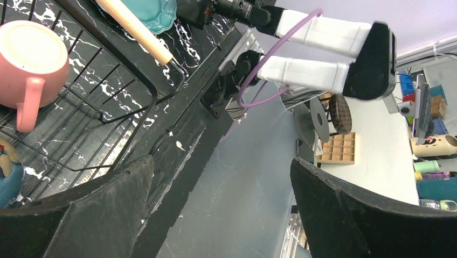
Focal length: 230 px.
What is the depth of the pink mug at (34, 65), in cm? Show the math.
True size ~ 11.3 cm
Edges: (34, 22), (34, 125)
Size in the image = 125 - 22 = 103 px
Distance = focal length * true size / size in the image = 230 * 11.3 / 103 = 25.2 cm
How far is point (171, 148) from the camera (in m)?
0.49
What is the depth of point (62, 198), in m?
0.08
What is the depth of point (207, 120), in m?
0.58
